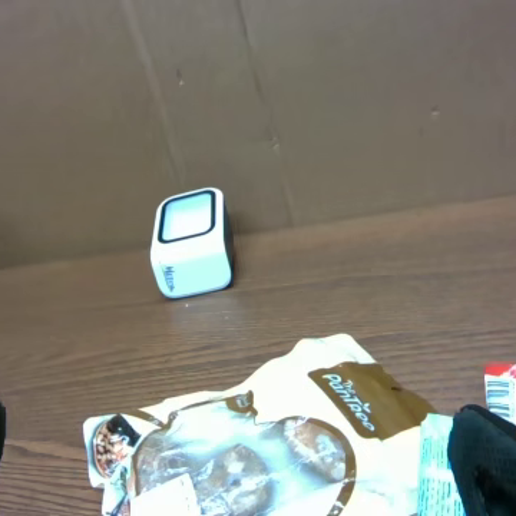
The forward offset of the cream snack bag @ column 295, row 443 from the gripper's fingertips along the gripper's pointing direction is 0.142 meters.
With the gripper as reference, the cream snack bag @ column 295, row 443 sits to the right.
